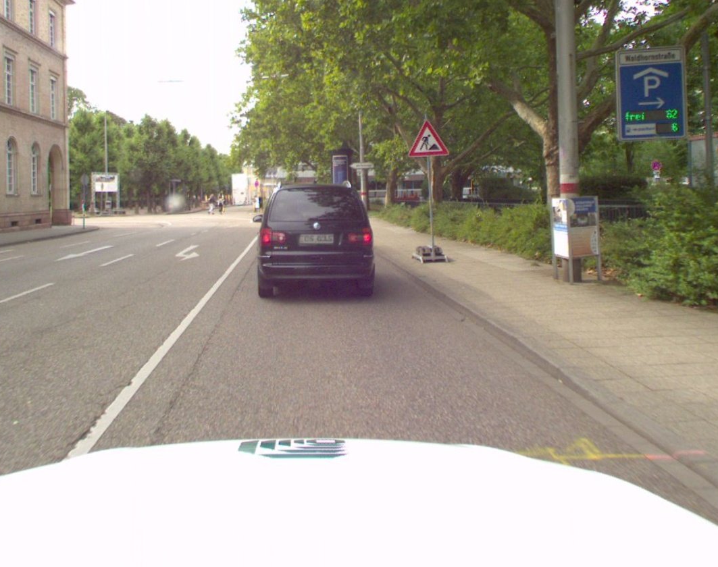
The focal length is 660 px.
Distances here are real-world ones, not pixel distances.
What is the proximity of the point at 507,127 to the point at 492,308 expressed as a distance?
66.8ft

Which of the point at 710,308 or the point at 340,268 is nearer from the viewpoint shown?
the point at 710,308

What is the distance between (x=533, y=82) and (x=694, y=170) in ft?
69.8

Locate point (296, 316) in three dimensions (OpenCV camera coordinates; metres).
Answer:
(-0.82, 0.39, 8.27)

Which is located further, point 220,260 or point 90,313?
point 220,260

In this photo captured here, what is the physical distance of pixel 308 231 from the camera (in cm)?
898

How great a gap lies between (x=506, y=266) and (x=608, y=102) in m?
3.90

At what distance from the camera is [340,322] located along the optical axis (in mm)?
8029

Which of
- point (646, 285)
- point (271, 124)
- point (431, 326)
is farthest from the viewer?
point (271, 124)

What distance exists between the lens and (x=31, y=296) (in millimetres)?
9580

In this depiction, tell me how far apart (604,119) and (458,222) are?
7.18 meters

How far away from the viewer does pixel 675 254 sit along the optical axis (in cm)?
841

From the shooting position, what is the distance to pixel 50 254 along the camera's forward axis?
670 inches

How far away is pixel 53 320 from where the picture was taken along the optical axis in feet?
25.6

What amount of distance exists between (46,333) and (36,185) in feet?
98.3

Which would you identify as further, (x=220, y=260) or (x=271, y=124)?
(x=271, y=124)

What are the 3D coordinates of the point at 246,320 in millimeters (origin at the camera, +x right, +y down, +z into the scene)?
(-1428, 435, 8061)

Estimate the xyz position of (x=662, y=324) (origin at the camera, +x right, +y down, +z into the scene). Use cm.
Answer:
(309, 37, 737)

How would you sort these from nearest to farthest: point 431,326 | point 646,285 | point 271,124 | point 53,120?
point 431,326 → point 646,285 → point 53,120 → point 271,124

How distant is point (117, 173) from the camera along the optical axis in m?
70.1

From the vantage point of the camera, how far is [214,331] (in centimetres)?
735

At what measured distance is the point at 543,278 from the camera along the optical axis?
35.0ft

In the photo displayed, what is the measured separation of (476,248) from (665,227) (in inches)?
313
